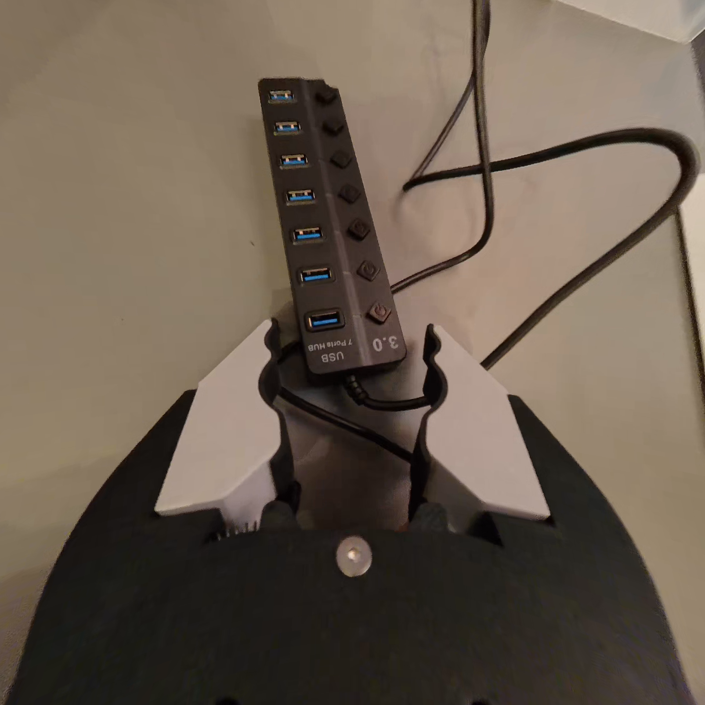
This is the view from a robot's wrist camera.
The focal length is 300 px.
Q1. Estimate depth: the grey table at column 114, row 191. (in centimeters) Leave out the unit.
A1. 15.8

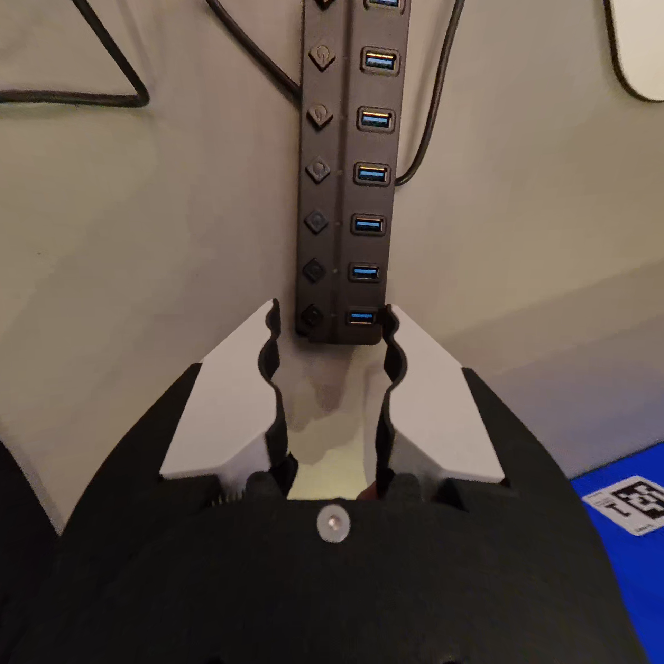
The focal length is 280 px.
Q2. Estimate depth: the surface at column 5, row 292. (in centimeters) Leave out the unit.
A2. 14.3

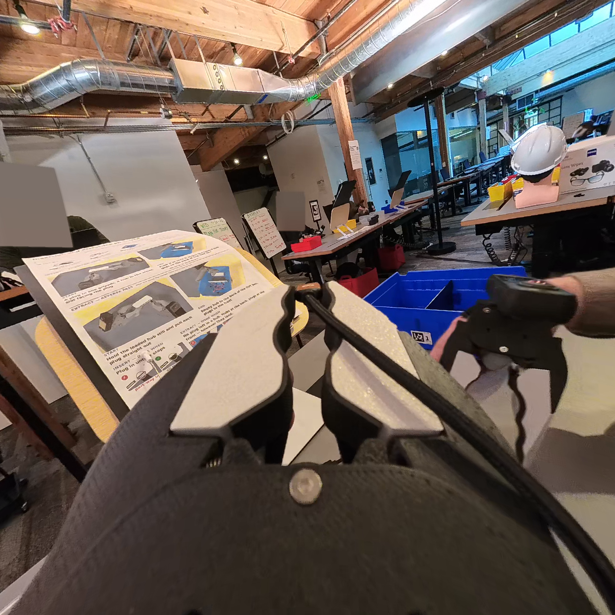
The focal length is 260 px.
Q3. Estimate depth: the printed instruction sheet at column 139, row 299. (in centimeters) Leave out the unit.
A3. 38.7

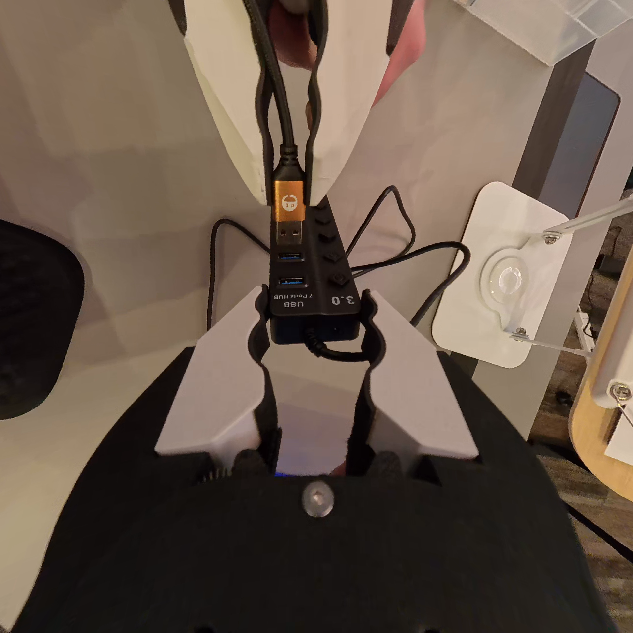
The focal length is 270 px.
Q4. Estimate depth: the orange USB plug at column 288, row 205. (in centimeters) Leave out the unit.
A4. 11.6

